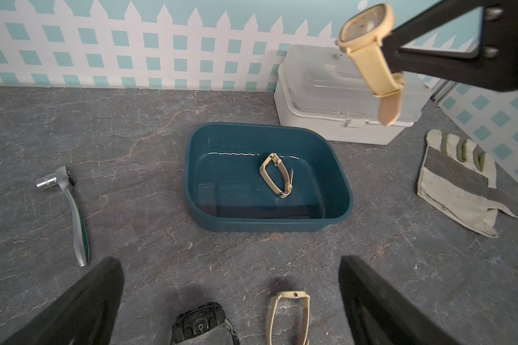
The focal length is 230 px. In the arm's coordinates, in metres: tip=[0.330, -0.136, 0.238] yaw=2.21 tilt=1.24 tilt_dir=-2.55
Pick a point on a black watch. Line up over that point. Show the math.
Black watch: at (193, 323)
Spot straight below the gripper: (202, 331)
Error right in the image ~ -0.010 m
Error up in the image ~ 0.006 m
Image right, in the arm's axes = (cos(yaw), sin(yaw)) = (cos(2.21), sin(2.21)) = (-0.597, 0.803)
Image up, in the arm's axes = (-sin(yaw), cos(yaw)) = (-0.803, -0.597)
Move = error right * image right + error up * image up = -0.010 * (-0.597, 0.803) + 0.006 * (-0.803, -0.597) = (0.001, -0.012) m
New position = tip + move = (0.330, -0.136) + (0.001, -0.012) = (0.331, -0.148) m
Length of the move = sqrt(0.001**2 + (-0.012)**2) = 0.012 m
Lined up before moving (within 0.02 m)? 0.012 < 0.02, so yes
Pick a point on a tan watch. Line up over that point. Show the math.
Tan watch: at (364, 32)
Spot straight below the gripper: (202, 331)
Error right in the image ~ 0.086 m
Error up in the image ~ 0.126 m
Image right, in the arm's axes = (cos(yaw), sin(yaw)) = (cos(2.21), sin(2.21)) = (-0.597, 0.803)
Image up, in the arm's axes = (-sin(yaw), cos(yaw)) = (-0.803, -0.597)
Move = error right * image right + error up * image up = 0.086 * (-0.597, 0.803) + 0.126 * (-0.803, -0.597) = (-0.153, -0.006) m
New position = tip + move = (0.330, -0.136) + (-0.153, -0.006) = (0.177, -0.142) m
Length of the move = sqrt((-0.153)**2 + (-0.006)**2) = 0.153 m
Lined up before moving (within 0.02 m)? 0.153 >= 0.02, so no
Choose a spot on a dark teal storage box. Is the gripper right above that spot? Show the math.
Dark teal storage box: at (232, 199)
Spot straight below the gripper: (202, 331)
Error right in the image ~ 0.038 m
Error up in the image ~ 0.164 m
Image right, in the arm's axes = (cos(yaw), sin(yaw)) = (cos(2.21), sin(2.21)) = (-0.597, 0.803)
Image up, in the arm's axes = (-sin(yaw), cos(yaw)) = (-0.803, -0.597)
Move = error right * image right + error up * image up = 0.038 * (-0.597, 0.803) + 0.164 * (-0.803, -0.597) = (-0.154, -0.067) m
New position = tip + move = (0.330, -0.136) + (-0.154, -0.067) = (0.176, -0.203) m
Length of the move = sqrt((-0.154)**2 + (-0.067)**2) = 0.168 m
Lined up (within 0.02 m)? 0.168 >= 0.02, so no
